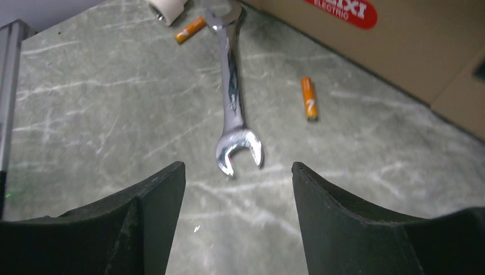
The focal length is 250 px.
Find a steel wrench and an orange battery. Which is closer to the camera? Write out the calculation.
Steel wrench: pixel (238, 138), depth: about 22.9 cm
Orange battery: pixel (196, 26), depth: about 30.5 cm
Compare the depths: 22.9 < 30.5
Closer to the camera: steel wrench
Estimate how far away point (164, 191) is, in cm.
11.3
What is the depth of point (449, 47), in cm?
15.0
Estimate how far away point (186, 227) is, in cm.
21.6
